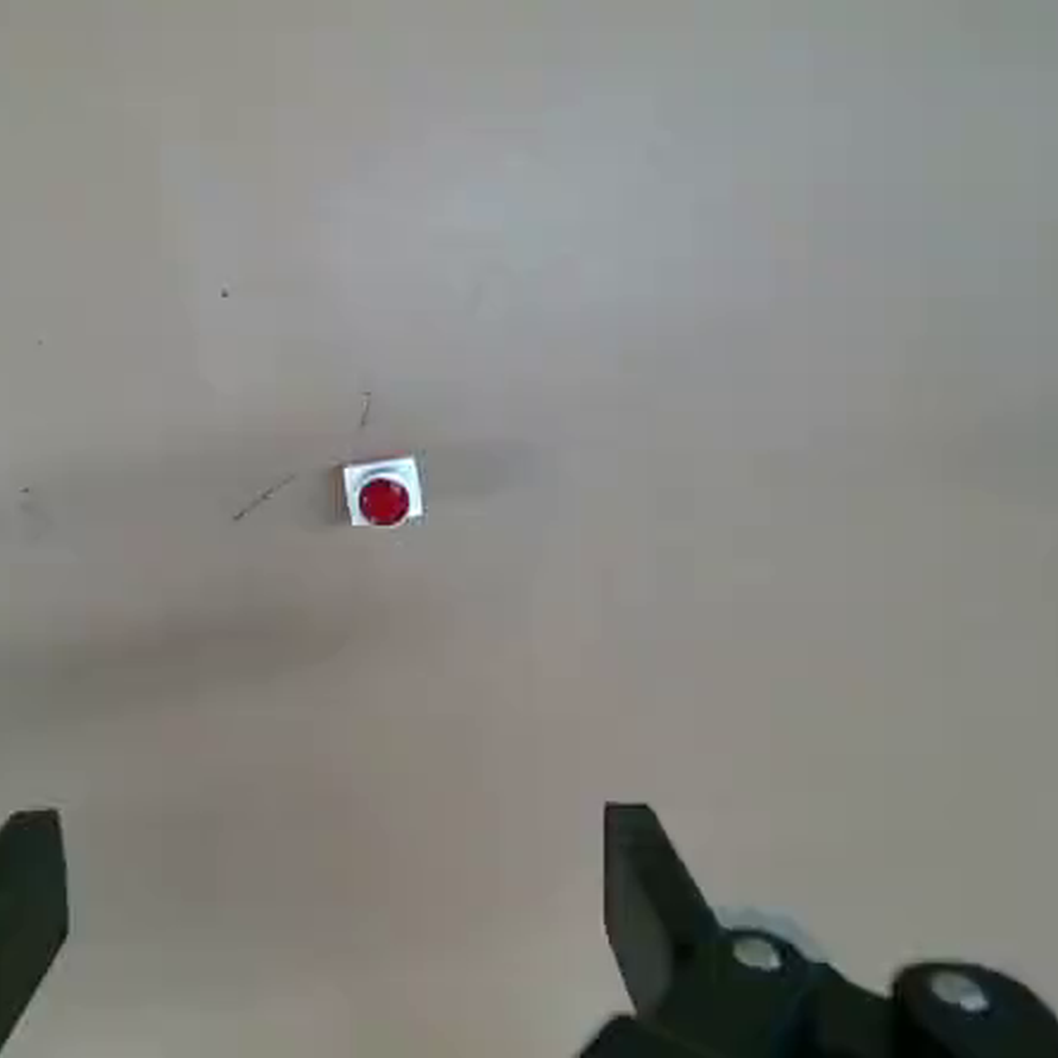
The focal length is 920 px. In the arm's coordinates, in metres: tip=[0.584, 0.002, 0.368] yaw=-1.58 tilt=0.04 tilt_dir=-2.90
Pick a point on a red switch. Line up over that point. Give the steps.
Red switch: at (383, 498)
Spot straight below the gripper: (371, 516)
Offset right in the picture: about 0.006 m
Offset up in the picture: about 0.008 m
Picture right, in the arm's axes = (cos(yaw), sin(yaw)) = (cos(-1.58), sin(-1.58)) = (-0.009, -1.000)
Picture up, in the arm's axes = (-sin(yaw), cos(yaw)) = (1.000, -0.009)
Move = offset right * picture right + offset up * picture up = 0.006 * (-0.009, -1.000) + 0.008 * (1.000, -0.009) = (0.008, -0.006) m
Goal = tip + move = (0.584, 0.002) + (0.008, -0.006) = (0.592, -0.004) m
Distance to move = sqrt(0.008^2 + (-0.006)^2) = 0.010 m
Lined up before moving (within 0.02 m)? 0.010 < 0.02, so yes
